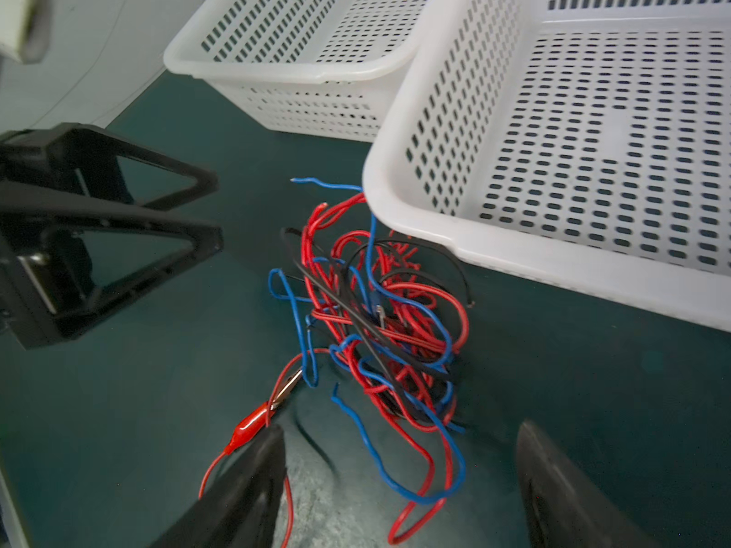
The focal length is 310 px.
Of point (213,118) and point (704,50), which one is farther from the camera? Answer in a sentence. Point (213,118) sits farther back.
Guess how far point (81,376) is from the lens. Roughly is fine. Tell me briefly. Roughly 327 mm from the viewpoint.
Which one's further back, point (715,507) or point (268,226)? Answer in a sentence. That would be point (268,226).
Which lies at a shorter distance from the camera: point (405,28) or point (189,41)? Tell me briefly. Point (189,41), it seems.
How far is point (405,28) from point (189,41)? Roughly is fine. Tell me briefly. About 244 mm, straight-line.
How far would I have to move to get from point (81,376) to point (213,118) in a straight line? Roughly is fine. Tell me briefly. roughly 320 mm
